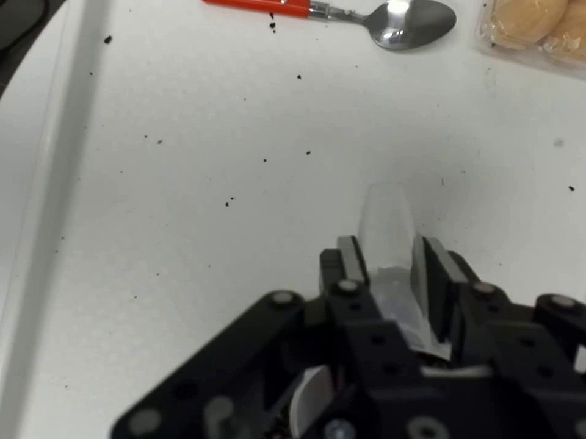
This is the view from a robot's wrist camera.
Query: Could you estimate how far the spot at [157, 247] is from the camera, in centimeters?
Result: around 35.4 centimeters
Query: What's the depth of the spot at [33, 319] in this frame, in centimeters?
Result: around 35.1 centimeters
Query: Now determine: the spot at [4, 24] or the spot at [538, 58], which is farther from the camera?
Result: the spot at [4, 24]
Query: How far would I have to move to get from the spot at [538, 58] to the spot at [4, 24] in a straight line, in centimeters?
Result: around 120.9 centimeters
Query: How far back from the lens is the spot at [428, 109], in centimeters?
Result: around 35.3 centimeters
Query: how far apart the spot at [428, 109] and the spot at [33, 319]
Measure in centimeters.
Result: around 35.0 centimeters
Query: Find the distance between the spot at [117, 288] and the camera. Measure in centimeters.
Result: around 35.5 centimeters
